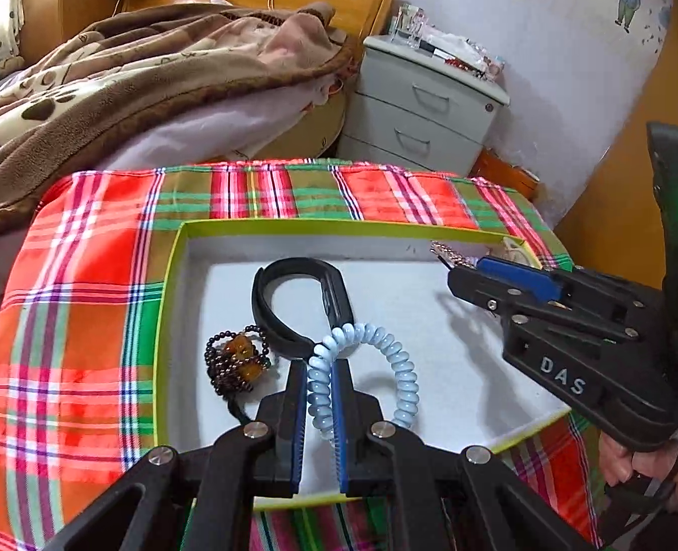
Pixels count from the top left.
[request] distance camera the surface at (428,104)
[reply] Around 0.703 m.
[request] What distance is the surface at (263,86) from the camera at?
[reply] Roughly 0.430 m.
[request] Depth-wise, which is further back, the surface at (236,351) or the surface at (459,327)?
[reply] The surface at (459,327) is farther.
